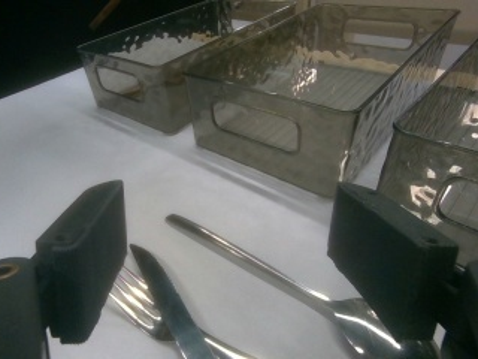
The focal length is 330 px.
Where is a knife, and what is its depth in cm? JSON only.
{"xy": [185, 332], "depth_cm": 17.3}
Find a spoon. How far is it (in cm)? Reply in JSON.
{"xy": [348, 313], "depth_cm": 18.2}
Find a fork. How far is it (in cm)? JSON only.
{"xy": [129, 293], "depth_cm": 20.7}
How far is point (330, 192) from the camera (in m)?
0.24
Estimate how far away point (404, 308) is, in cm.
7.1
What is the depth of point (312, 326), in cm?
17.9
